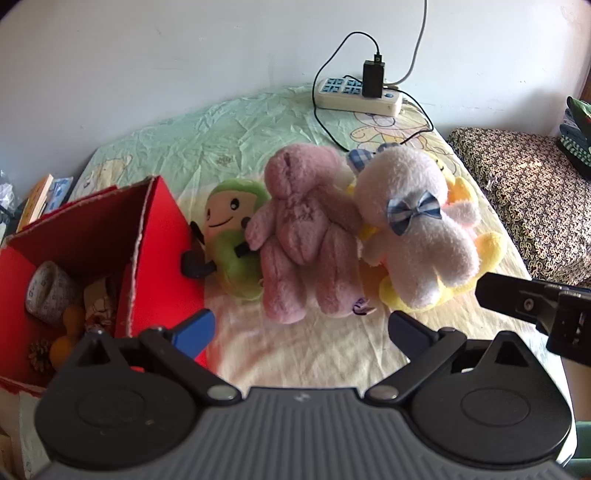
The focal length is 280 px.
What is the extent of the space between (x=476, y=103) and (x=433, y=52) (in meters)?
0.237

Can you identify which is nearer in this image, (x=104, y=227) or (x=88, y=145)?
(x=104, y=227)

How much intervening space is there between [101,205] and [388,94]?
48.9cm

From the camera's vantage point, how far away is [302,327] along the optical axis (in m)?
0.261

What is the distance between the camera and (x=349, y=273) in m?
0.209

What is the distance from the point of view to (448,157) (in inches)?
15.19

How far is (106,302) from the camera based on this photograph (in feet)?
0.831

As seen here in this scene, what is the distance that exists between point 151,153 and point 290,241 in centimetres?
43.0

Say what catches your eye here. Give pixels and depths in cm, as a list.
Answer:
- bed (303, 355): 24.6 cm
- pink bear (299, 236): 21.5 cm

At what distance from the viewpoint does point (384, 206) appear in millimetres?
190

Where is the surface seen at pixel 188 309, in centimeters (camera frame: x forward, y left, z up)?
(23.4, 10.8, -5.9)

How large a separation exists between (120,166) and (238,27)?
1.234ft

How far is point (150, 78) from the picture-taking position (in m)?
0.457

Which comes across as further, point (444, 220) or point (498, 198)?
point (498, 198)

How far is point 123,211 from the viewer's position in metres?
0.231

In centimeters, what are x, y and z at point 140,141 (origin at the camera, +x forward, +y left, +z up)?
(50.7, 37.1, 23.5)

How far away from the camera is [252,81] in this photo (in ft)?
1.743

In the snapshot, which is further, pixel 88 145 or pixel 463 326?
pixel 88 145
